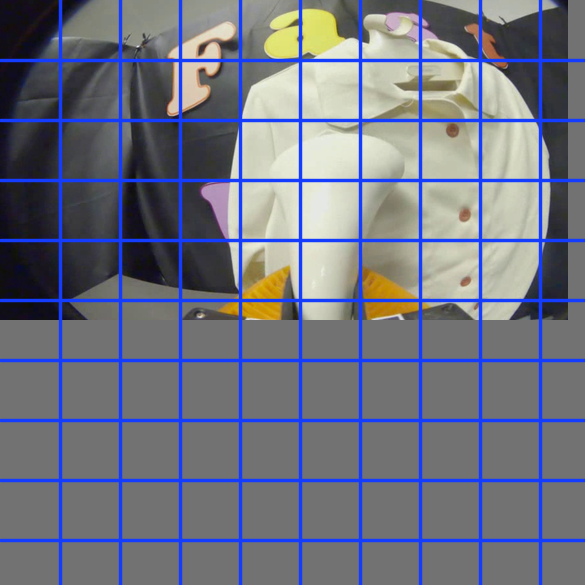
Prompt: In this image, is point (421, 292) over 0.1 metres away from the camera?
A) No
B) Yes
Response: B

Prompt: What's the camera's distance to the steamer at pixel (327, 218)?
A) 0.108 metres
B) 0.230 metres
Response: A

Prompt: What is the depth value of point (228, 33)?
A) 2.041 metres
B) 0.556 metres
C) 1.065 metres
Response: B

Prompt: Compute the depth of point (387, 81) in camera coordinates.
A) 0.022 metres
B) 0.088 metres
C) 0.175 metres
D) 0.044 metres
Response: C

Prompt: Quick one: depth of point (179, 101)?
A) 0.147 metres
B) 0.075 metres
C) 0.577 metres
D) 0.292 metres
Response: C

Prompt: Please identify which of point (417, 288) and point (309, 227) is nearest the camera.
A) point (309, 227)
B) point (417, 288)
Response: A

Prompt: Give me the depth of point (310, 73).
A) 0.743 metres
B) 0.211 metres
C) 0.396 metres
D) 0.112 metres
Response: B

